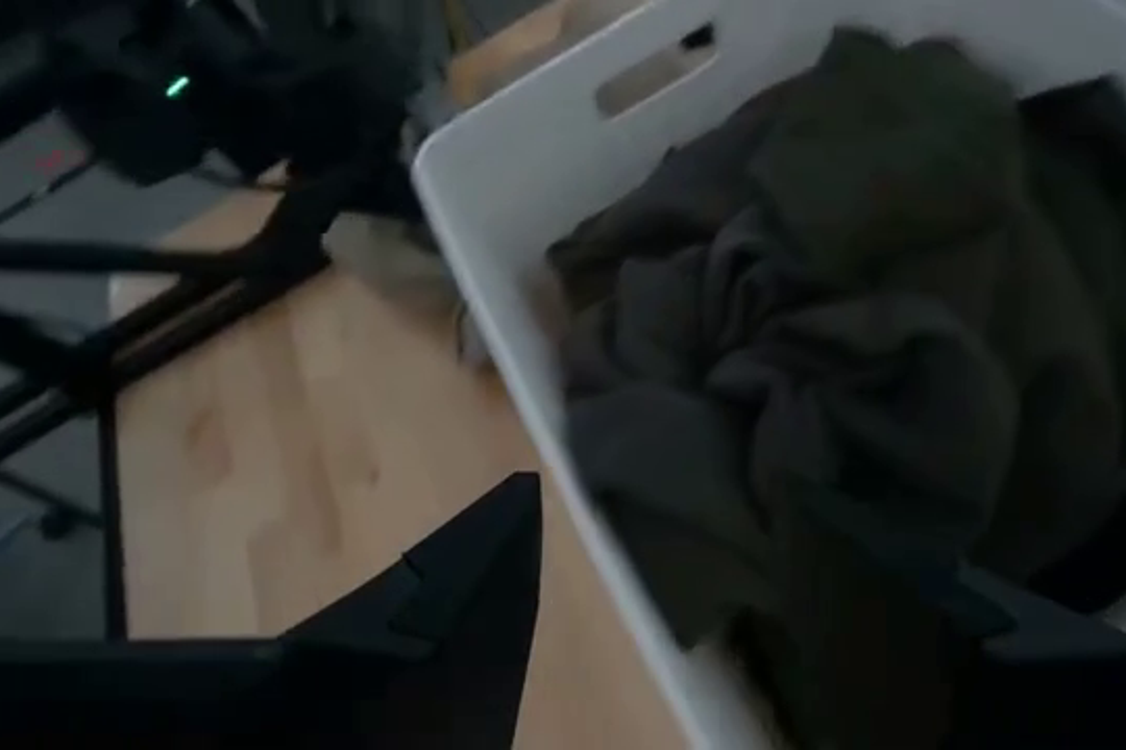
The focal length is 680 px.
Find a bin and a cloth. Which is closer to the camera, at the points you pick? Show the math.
Bin: pixel (532, 159), depth ≈ 38.4 cm
Cloth: pixel (866, 353), depth ≈ 25.7 cm
Depths: 25.7 < 38.4
Answer: cloth
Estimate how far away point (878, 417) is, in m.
0.26
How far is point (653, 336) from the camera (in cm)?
30.2
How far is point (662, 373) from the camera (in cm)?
29.3
